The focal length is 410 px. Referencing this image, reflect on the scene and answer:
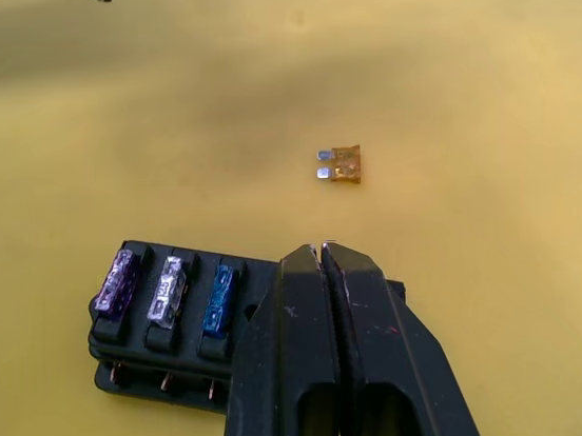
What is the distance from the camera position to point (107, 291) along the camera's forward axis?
0.12 metres

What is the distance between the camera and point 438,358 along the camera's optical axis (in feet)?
0.21

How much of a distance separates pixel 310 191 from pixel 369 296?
0.352 feet

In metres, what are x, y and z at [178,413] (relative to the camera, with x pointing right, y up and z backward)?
(-0.036, -0.063, -0.130)

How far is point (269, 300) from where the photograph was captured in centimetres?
7.3

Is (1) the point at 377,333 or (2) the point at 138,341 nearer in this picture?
(1) the point at 377,333

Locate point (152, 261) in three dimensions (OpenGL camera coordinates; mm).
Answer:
(-45, -14, -133)

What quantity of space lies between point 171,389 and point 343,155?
11.6 centimetres

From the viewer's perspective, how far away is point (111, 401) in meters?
0.13

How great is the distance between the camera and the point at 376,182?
178mm

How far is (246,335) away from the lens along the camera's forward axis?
0.07 metres

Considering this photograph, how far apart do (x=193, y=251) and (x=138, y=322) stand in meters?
0.03

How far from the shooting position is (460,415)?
5.8 centimetres

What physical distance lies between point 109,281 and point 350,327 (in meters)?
0.09

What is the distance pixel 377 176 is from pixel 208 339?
0.10 metres

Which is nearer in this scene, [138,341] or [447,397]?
[447,397]

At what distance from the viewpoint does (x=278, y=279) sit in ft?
0.25

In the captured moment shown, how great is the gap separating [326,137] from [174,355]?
0.379 feet

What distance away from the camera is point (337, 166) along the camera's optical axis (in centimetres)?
18.0

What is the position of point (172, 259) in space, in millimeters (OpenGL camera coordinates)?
(-37, -13, -127)

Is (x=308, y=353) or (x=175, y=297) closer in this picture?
(x=308, y=353)
